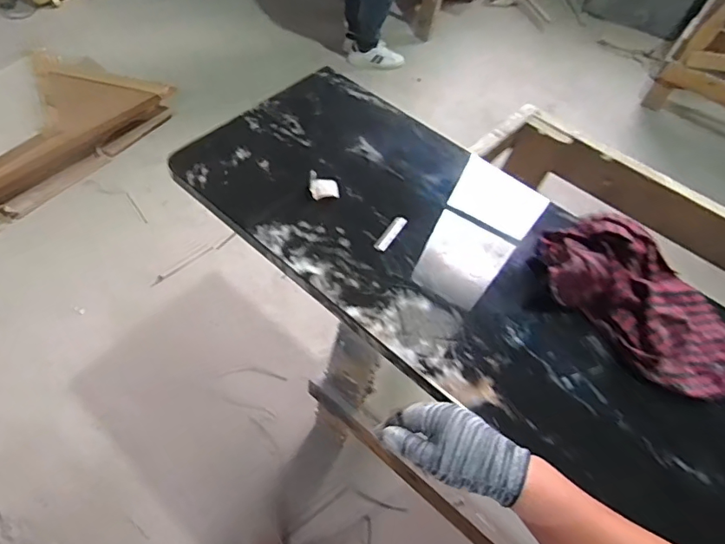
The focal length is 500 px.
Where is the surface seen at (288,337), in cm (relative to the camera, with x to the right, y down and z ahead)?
(-23.8, 20.4, 154.7)

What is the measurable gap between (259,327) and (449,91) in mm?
1651

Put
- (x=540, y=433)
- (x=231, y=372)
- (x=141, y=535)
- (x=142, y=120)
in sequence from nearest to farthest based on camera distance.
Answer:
1. (x=540, y=433)
2. (x=141, y=535)
3. (x=231, y=372)
4. (x=142, y=120)

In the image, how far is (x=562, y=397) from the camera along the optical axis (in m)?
0.709

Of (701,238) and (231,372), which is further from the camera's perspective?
(231,372)

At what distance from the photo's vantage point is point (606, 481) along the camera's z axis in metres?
0.656

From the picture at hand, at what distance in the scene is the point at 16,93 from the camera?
1.757m

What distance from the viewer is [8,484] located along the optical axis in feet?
3.818

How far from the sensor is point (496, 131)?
3.320ft

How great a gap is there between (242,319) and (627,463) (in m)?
1.151

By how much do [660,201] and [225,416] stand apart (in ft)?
3.852

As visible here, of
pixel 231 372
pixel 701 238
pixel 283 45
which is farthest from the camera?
pixel 283 45

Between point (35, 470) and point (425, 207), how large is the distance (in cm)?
117.9

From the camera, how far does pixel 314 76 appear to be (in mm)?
1022

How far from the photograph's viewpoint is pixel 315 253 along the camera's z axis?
0.772 meters

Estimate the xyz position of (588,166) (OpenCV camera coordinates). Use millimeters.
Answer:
(458, -218, 1082)

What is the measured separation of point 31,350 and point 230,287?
62.4 centimetres

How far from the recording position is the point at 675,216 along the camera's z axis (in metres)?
1.063

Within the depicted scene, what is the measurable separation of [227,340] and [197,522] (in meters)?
0.524

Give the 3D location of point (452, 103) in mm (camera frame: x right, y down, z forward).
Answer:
(439, -848, 2564)

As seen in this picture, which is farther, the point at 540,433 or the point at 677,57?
the point at 677,57

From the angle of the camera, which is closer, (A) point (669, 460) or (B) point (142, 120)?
(A) point (669, 460)

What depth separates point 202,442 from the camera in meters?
1.333
